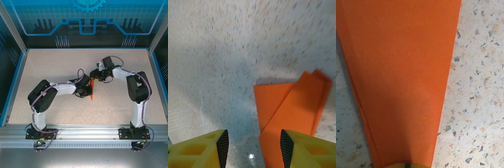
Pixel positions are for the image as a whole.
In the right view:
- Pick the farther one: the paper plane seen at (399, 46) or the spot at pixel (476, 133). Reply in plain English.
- Between the paper plane seen at (399, 46) and the spot at pixel (476, 133), the more distant from the lens is the spot at pixel (476, 133).
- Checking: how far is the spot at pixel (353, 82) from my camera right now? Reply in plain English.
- From where the picture was taken, the spot at pixel (353, 82) is about 7.2 cm away.
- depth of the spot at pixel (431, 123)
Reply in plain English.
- The spot at pixel (431, 123) is at a depth of 9.2 cm.
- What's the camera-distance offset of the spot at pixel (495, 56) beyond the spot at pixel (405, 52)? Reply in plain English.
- The spot at pixel (495, 56) is more remote from the camera than the spot at pixel (405, 52) by 3.0 cm.
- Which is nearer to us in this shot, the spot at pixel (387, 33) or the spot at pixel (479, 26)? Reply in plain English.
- Measured from the camera, the closer of the spot at pixel (387, 33) and the spot at pixel (479, 26) is the spot at pixel (387, 33).
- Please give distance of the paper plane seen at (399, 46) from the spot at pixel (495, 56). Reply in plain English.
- Straight-line distance, the paper plane seen at (399, 46) to the spot at pixel (495, 56): 5.4 cm.
